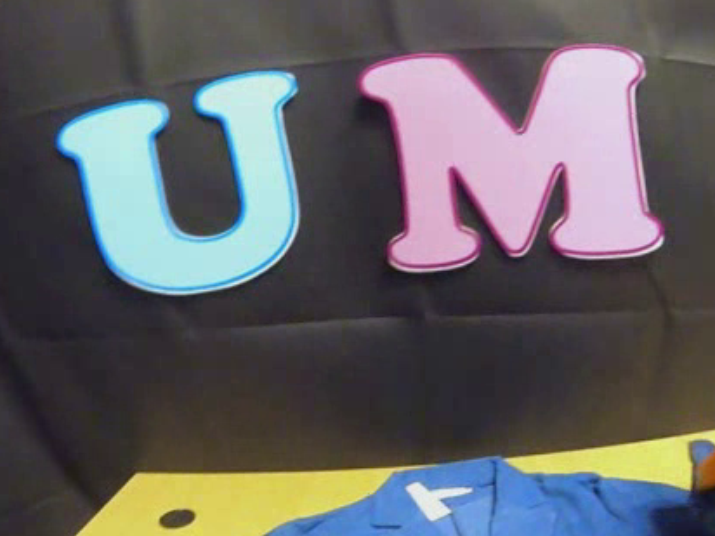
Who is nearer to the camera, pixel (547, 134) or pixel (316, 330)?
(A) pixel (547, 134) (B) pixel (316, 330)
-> A
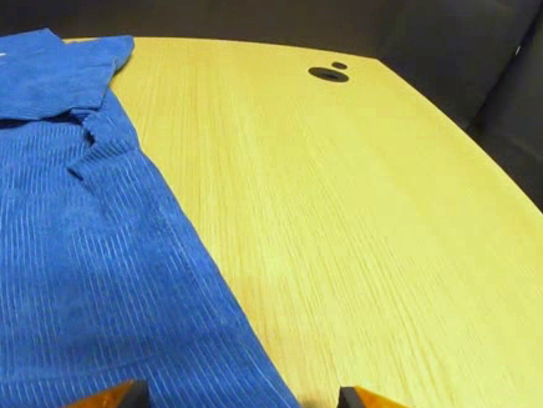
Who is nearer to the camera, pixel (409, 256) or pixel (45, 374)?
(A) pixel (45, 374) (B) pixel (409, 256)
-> A
